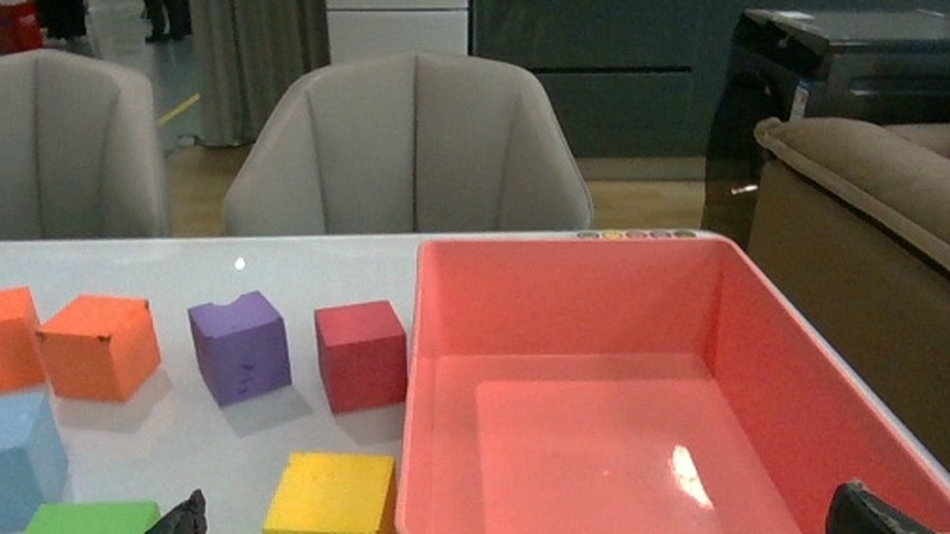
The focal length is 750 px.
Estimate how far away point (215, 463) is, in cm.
52.5
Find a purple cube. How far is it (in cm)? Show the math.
Location: (242, 350)
Opposite edges: (231, 305), (254, 394)
Span in the image = √((254 - 231)² + (394 - 305)²) = 92 px
True span ≈ 7.2 cm
Depth = focal length × true span / span in the image = 750 × 7.2 / 92 = 58.7 cm
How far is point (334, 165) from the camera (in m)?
1.049
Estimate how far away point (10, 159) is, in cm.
106.5
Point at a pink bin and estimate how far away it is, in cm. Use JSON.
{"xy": [636, 434], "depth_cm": 53.8}
